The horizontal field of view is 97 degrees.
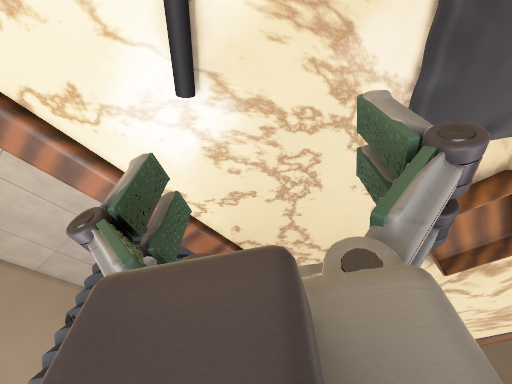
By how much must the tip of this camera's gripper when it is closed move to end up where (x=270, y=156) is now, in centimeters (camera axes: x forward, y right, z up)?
(13.4, 1.6, 2.5)

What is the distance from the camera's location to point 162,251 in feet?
0.391

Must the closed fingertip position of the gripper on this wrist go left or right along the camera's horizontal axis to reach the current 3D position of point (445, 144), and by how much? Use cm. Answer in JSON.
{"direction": "right", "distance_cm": 5.5}

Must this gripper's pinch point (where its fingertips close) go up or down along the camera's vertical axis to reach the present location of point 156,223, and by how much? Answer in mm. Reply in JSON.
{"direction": "down", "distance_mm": 35}

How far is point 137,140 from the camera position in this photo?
24.9cm

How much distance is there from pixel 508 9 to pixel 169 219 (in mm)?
304

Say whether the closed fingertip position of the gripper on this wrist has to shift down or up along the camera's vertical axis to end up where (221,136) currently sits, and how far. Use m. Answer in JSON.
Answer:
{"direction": "up", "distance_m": 0.044}

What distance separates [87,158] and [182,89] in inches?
5.79

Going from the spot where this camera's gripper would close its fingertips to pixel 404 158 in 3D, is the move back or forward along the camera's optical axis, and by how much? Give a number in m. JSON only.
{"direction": "back", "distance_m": 0.055}

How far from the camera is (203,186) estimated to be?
29.6 centimetres

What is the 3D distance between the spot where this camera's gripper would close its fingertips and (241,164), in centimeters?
14.2

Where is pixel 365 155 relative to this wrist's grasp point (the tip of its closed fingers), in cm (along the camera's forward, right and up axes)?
(-1.4, 5.7, 0.3)

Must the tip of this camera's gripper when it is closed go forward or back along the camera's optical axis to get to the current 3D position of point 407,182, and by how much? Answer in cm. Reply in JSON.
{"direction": "back", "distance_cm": 7.3}

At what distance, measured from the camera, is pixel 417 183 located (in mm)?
61

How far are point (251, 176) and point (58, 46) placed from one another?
0.704 ft

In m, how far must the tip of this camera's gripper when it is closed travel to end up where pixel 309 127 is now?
0.135

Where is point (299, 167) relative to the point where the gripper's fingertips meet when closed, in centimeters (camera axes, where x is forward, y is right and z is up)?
(14.6, 5.2, 1.4)

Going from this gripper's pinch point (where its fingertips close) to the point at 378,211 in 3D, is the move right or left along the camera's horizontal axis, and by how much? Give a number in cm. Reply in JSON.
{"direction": "right", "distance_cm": 3.0}

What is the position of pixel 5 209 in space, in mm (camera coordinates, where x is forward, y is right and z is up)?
(1343, -1497, -105)

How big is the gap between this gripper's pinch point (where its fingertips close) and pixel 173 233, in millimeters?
65
